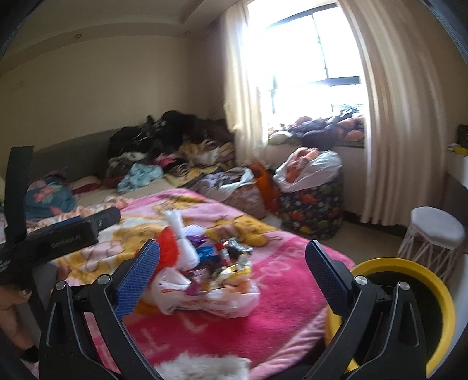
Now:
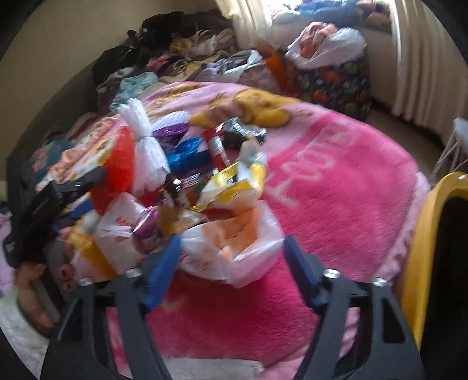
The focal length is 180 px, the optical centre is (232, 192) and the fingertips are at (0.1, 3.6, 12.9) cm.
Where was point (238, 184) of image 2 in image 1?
[239, 272]
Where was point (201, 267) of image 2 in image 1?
[221, 304]
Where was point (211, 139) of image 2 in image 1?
[220, 249]
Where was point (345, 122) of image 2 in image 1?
[302, 243]
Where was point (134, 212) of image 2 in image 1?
[177, 278]
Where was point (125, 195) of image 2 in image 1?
[173, 268]
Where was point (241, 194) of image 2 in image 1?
[240, 276]
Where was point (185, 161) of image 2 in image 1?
[205, 259]
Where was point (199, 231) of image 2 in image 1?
[219, 290]
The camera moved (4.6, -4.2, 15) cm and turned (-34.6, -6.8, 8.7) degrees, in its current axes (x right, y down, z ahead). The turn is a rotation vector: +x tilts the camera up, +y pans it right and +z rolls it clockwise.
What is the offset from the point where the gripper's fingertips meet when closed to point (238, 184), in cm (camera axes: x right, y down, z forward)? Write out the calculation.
In image 1: (239, 272)
Lens distortion: too large to triangulate
Depth by eye ≈ 11.9 cm
Right of the camera = (x − centre x) × depth / focal length = (238 − 232) × 11.9 / 180 = 0.4 cm
Down from the camera = (y − centre y) × depth / focal length = (184 − 192) × 11.9 / 180 = -0.5 cm
Offset = (right, down, depth) − fingertips = (0.4, -0.5, 11.9) − (0.1, 3.6, 12.9) = (0.3, -4.1, -1.0) cm
If I closed now, would that point be between the fingertips? no
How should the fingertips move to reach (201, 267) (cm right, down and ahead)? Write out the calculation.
In image 1: (221, 304)
Lens distortion: too large to triangulate
Depth by eye ≈ 11.1 cm
Right of the camera ≈ -2.1 cm
Down from the camera ≈ 5.0 cm
Offset = (right, down, depth) − fingertips = (-2.1, 5.0, 11.1) − (0.1, 3.6, 12.9) = (-2.2, 1.4, -1.8) cm
If I closed now, would that point be between the fingertips? maybe
